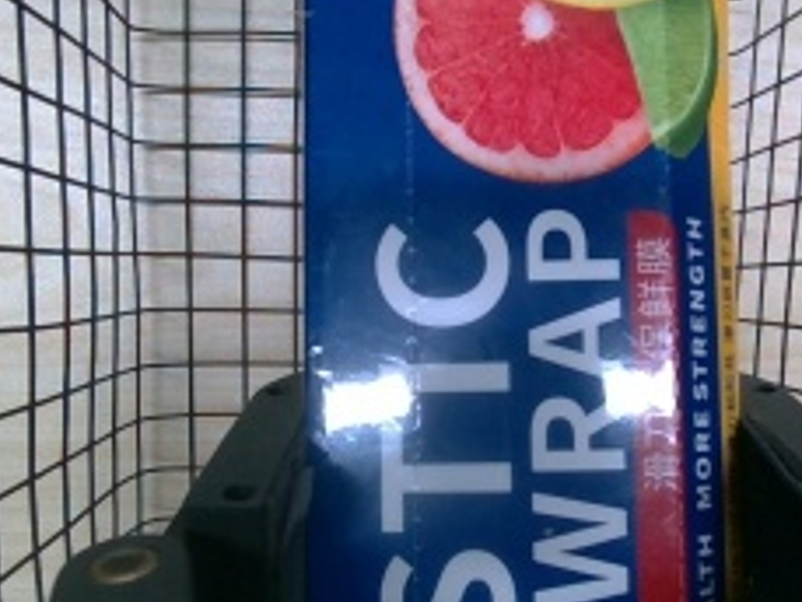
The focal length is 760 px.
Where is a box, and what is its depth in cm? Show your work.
Position in the image: (520, 358)
Endpoints: (310, 378), (734, 375)
Size in pixels = √((734 - 310)² + (378 - 375)²) = 424 px
Actual size ≈ 4.3 cm
Depth = focal length × actual size / size in pixels = 760 × 4.3 / 424 = 7.7 cm
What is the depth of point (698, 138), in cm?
7.7
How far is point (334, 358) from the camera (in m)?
0.08
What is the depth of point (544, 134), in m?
0.08
